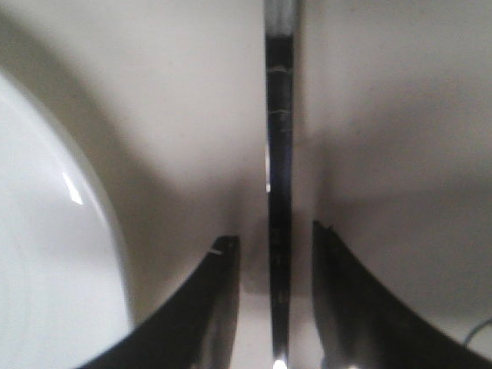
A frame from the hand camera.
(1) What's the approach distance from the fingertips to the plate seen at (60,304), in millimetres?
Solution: 10 mm.
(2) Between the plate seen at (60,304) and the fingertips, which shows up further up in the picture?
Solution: The fingertips.
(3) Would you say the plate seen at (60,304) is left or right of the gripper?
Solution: Left.
